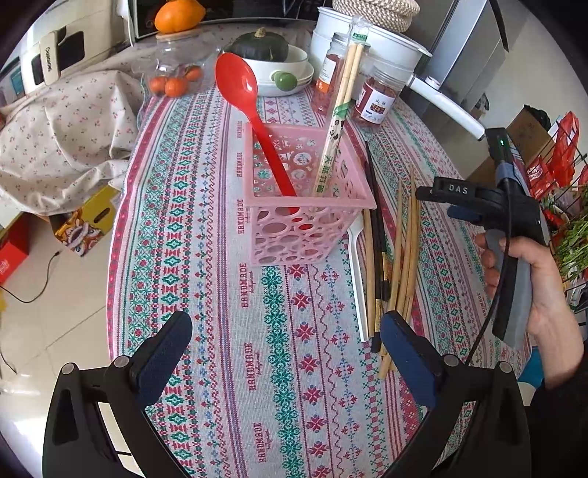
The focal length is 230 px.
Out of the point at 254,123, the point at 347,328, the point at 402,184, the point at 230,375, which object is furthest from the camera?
the point at 402,184

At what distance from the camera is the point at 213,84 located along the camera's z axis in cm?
32.4

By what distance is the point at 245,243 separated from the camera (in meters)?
0.21

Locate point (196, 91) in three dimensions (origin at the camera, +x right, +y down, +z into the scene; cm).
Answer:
(-16.2, -27.8, 30.6)

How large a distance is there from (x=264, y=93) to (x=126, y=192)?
0.856ft

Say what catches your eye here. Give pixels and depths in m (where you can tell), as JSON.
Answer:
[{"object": "wire rack", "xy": [566, 191]}, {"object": "white pot", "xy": [371, 37]}, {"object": "red spoon", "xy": [239, 85], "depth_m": 0.121}, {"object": "squash", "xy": [261, 46]}, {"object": "pink basket", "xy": [308, 217], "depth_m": 0.139}, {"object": "white spoon", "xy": [356, 265], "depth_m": 0.218}]

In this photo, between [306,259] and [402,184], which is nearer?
[306,259]

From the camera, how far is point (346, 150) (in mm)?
146

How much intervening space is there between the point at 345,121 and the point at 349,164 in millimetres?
258

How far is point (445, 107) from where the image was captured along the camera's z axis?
0.32 m

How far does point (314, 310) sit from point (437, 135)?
103.6 cm

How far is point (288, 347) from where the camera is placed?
0.18 m

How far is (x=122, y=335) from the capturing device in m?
0.15

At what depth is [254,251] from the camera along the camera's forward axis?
0.561 ft

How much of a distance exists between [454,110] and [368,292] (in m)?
0.45

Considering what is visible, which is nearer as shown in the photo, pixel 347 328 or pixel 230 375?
pixel 230 375

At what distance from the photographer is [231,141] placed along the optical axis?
26.3 centimetres

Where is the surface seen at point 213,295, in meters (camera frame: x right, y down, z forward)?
(-0.063, 0.040, 0.184)
